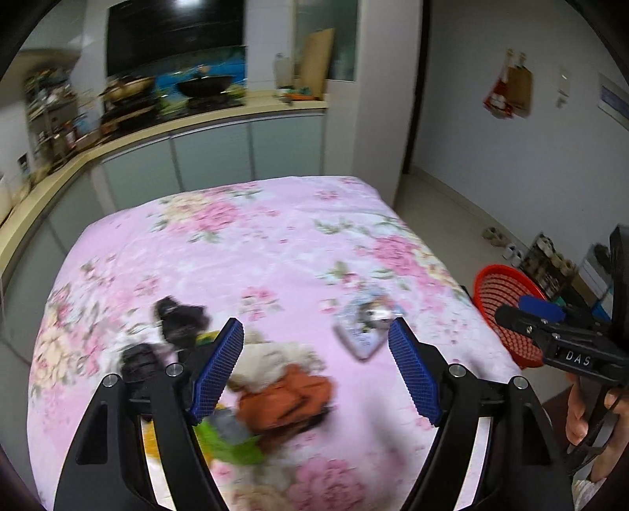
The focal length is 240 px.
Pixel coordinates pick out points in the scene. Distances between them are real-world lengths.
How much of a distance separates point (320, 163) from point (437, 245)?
35.84 inches

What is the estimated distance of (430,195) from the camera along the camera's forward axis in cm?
196.9

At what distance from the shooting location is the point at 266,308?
26.4 cm

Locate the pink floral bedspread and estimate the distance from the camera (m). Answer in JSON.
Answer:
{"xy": [252, 252], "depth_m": 0.329}

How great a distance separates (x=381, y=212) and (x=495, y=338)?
0.283 m

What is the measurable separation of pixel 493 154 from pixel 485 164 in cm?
12.8

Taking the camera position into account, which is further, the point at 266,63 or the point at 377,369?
the point at 266,63

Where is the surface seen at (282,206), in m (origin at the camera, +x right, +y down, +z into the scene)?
(-0.055, -0.095, 0.409)

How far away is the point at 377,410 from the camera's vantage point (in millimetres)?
184

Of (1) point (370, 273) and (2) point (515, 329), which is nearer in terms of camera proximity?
(2) point (515, 329)

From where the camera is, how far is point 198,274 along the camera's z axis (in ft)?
0.966

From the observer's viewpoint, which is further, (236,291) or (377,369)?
(236,291)

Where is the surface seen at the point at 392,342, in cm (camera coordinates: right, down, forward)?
(3.8, 3.9, 10.9)

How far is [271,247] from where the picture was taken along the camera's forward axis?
0.337 m

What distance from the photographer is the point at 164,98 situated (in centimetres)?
102.5

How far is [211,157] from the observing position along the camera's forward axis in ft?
3.165

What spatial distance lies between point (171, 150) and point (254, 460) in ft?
3.682

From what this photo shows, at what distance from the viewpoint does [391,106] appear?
873 mm
